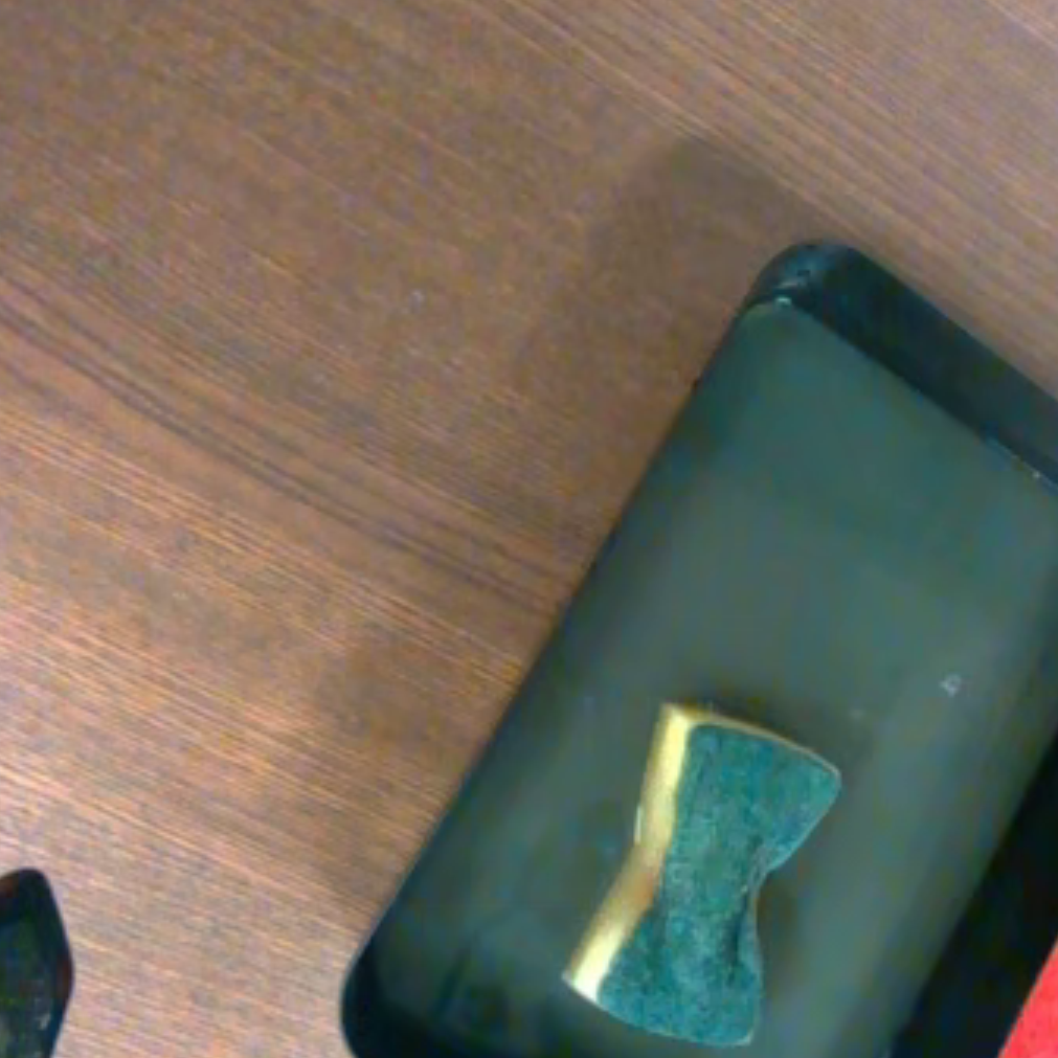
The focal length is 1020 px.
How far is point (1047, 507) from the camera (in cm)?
35.3
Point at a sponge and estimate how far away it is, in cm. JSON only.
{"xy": [736, 789], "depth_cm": 30.1}
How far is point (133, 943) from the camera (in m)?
0.291
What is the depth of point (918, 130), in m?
0.353
